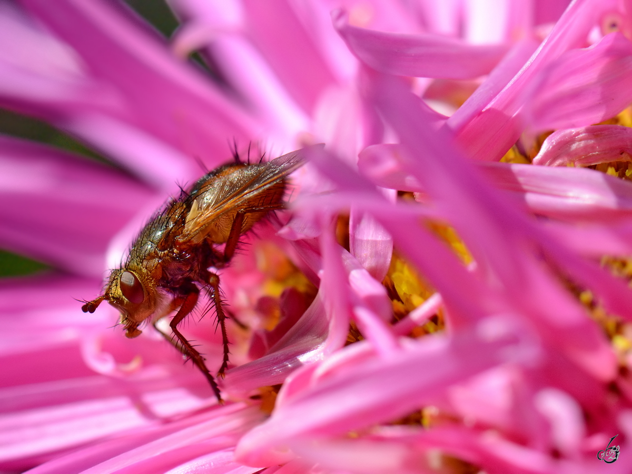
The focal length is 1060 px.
**Question:** What's your best estimate of how long the fly is?
**Answer:** 14mm

**Question:** Give me the range from the camera to the curled pink petal at (417, 52).
**Answer:** 48mm

